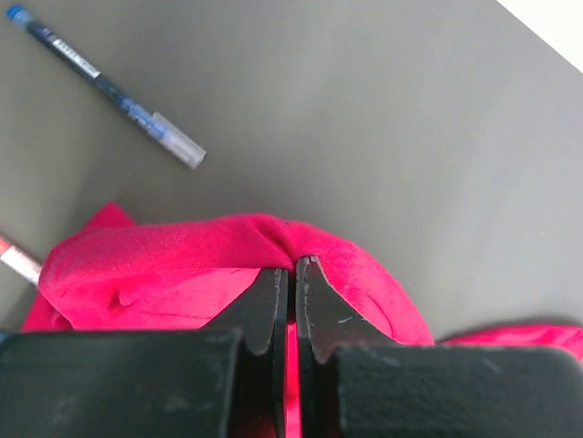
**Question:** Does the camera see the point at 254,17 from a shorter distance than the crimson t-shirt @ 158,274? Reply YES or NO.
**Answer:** NO

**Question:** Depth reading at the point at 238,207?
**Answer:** 30.8 centimetres

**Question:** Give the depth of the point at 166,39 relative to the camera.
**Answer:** 27.1 centimetres

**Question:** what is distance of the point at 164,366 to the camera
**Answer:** 3.3 centimetres

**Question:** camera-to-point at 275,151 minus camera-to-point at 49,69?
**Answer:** 6.2 centimetres

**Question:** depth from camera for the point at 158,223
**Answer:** 28.9 centimetres

